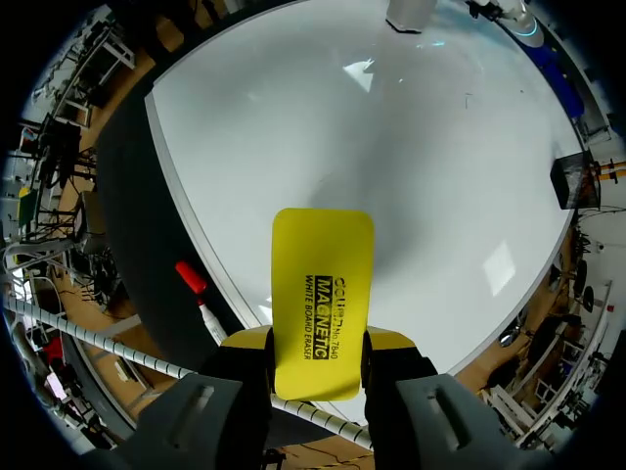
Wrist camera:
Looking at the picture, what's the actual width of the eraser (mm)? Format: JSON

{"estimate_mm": 45}

